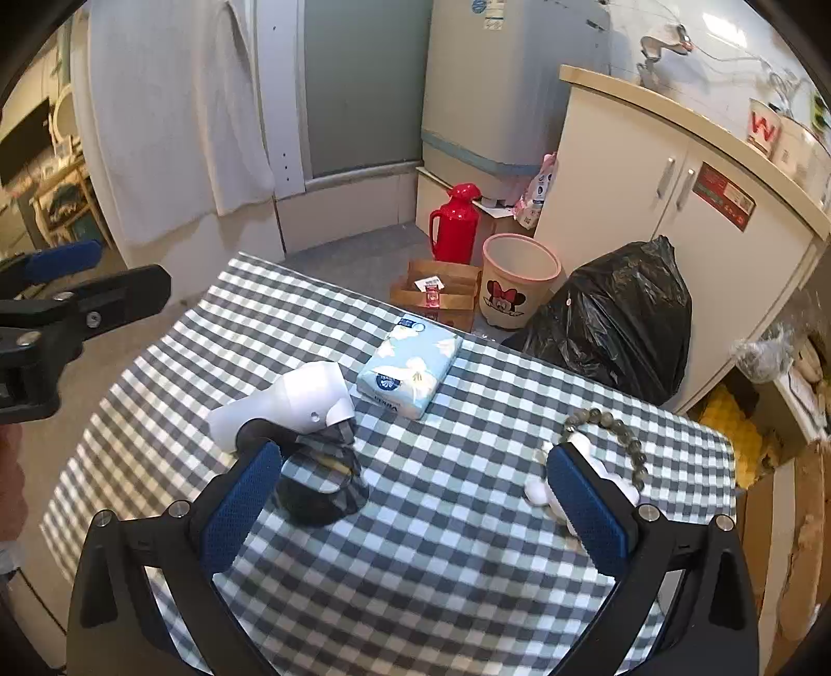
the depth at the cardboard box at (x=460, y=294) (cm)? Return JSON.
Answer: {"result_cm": 72.8}
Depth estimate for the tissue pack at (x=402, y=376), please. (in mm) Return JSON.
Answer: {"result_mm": 220}
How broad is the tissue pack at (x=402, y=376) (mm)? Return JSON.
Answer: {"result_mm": 52}
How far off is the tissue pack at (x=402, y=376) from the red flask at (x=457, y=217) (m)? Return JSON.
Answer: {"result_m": 0.782}
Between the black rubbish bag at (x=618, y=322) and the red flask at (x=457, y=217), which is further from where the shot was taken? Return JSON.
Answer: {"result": "red flask"}
